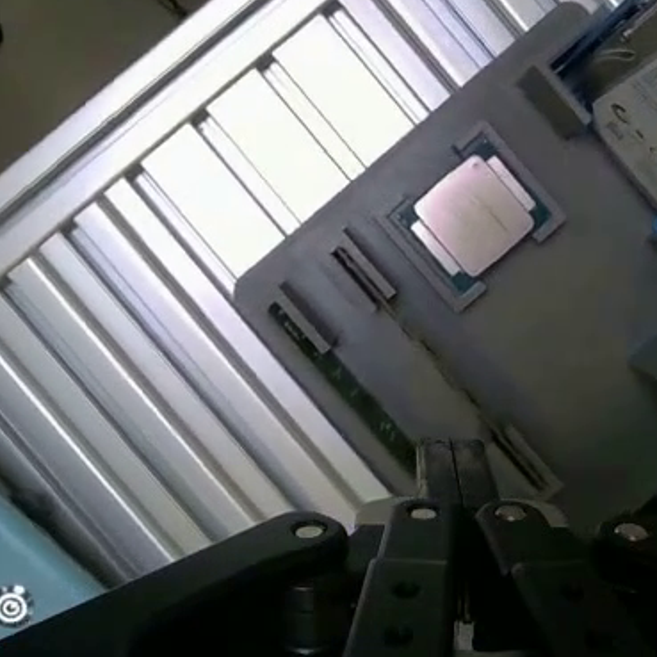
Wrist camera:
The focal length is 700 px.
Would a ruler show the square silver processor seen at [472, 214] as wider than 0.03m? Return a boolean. true
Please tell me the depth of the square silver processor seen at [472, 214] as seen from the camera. 0.305m
